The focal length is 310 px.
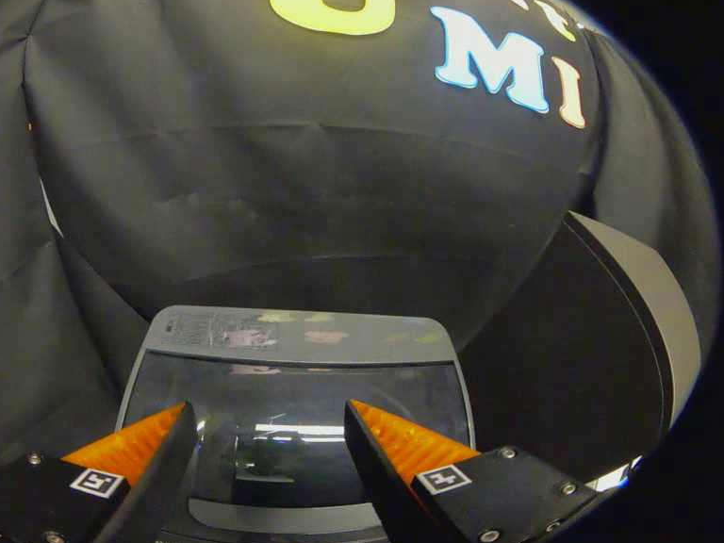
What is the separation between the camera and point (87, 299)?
1.241 feet

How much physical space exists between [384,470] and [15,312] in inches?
23.94

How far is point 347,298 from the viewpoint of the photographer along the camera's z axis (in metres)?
0.642

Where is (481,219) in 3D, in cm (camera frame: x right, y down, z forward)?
(26.4, -12.6, 62.7)

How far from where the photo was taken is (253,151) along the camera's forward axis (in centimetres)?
40.4

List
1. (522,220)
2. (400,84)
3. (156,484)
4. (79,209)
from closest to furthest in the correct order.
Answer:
1. (156,484)
2. (79,209)
3. (400,84)
4. (522,220)

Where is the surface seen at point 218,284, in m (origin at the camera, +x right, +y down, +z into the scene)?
(-0.252, 0.025, 0.504)

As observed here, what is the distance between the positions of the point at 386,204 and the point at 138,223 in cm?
41.9

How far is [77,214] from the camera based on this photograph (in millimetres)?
305

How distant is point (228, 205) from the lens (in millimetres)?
437

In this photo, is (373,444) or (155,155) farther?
(155,155)

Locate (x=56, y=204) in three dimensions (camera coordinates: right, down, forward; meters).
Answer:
(-0.440, -0.129, 0.280)

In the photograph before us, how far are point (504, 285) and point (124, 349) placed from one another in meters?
0.934

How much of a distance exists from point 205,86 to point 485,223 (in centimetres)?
59.7

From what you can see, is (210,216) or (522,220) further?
(522,220)

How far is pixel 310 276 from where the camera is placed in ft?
1.900

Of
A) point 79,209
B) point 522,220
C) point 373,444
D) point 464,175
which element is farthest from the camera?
point 522,220

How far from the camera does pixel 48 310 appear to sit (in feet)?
1.068

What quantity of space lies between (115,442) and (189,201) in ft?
1.378

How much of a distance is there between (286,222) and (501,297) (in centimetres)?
63.6

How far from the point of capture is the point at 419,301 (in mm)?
717

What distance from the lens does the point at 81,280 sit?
357 mm

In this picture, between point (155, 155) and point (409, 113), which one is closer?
point (155, 155)
